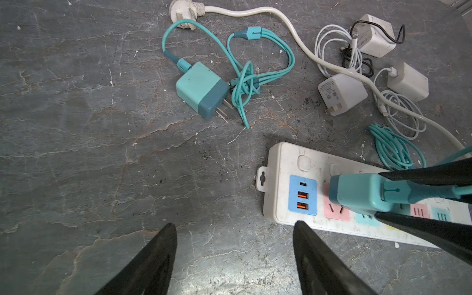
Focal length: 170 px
Query: Suppose the teal charger @ (202,89) and the white power strip @ (300,169) swapped positions. From the camera's view, which side of the white power strip @ (300,169) would the teal charger @ (202,89) sit on, right or left?
Result: right
Query: To push the teal charger @ (202,89) away from the white power strip @ (300,169), which side of the teal charger @ (202,89) does my hand go on, left or right, from the camera's view?
Result: right
